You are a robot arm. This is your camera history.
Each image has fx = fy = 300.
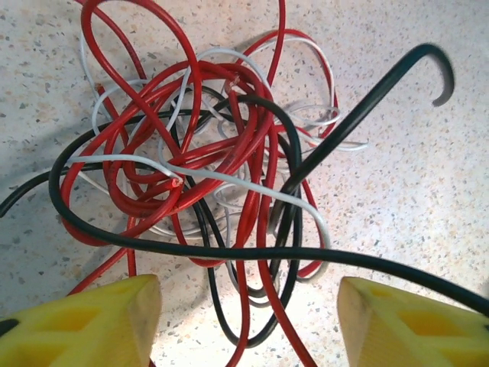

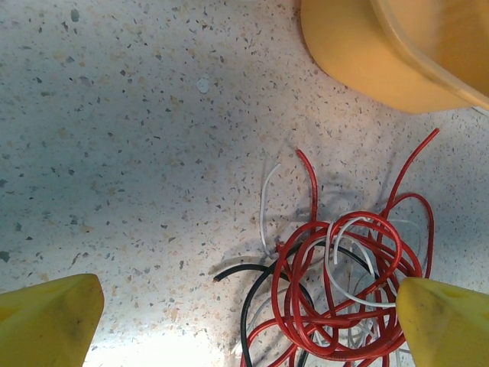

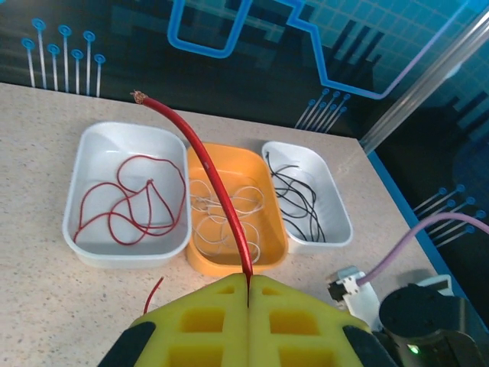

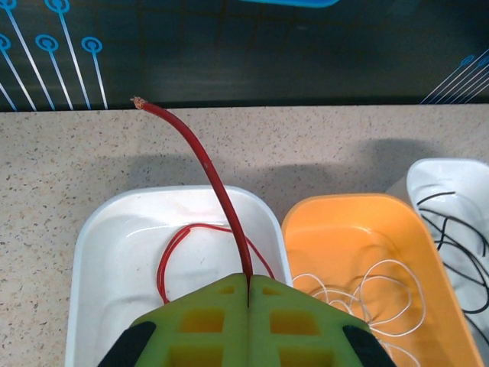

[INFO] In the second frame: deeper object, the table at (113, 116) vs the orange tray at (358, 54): The orange tray
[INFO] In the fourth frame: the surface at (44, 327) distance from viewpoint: 0.245m
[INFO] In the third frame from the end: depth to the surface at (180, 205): 0.151m
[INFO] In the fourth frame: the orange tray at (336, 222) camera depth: 0.338m
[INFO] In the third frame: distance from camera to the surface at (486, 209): 0.665m
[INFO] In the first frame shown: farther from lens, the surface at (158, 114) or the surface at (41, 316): The surface at (158, 114)
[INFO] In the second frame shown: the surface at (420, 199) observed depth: 0.251m
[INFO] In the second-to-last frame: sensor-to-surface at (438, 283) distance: 0.608m
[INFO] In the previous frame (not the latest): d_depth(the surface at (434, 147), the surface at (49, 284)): 0.398m
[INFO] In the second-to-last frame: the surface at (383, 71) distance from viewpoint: 0.744m
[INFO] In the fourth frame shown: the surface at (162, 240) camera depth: 0.294m
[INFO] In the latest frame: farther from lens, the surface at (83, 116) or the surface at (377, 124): The surface at (377, 124)
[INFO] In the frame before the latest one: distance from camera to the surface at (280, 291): 0.078m
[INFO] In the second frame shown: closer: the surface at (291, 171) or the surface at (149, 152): The surface at (149, 152)
